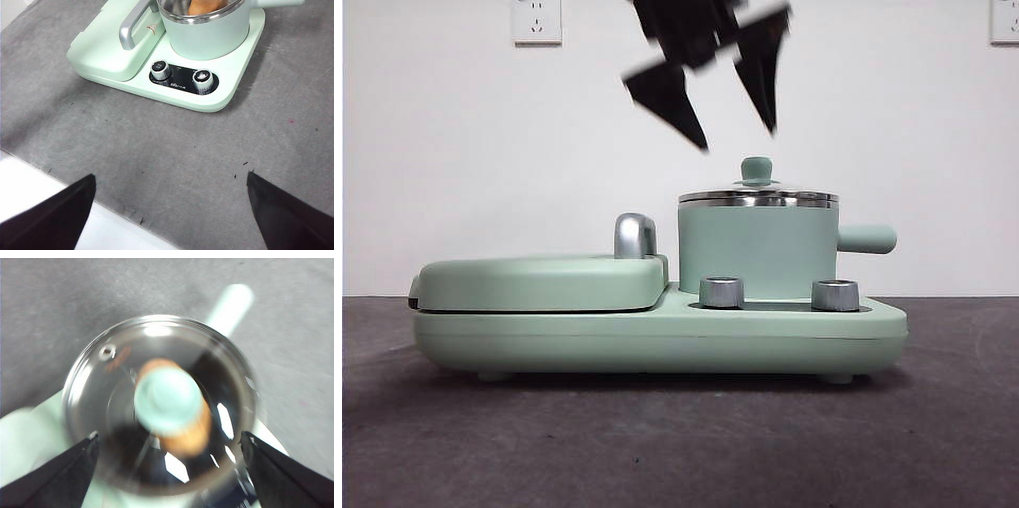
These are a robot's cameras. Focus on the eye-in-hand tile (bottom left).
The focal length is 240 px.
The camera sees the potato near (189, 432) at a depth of 200 millimeters.
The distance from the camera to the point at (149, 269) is 390 millimeters.
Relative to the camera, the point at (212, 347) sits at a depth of 222 millimeters.
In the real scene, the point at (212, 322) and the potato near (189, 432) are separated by 116 millimeters, point to point.
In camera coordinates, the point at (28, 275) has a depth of 366 millimeters.
